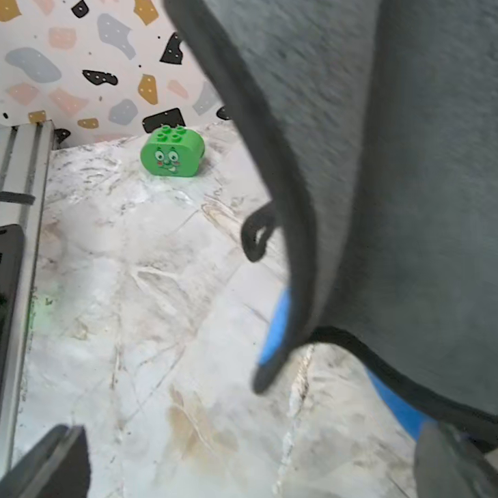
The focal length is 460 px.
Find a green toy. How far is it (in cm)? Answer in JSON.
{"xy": [175, 145], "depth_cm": 47.3}
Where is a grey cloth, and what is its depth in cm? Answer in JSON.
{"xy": [353, 3], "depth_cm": 8.4}
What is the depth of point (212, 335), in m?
0.332
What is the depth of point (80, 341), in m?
0.333
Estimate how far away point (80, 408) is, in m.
0.292
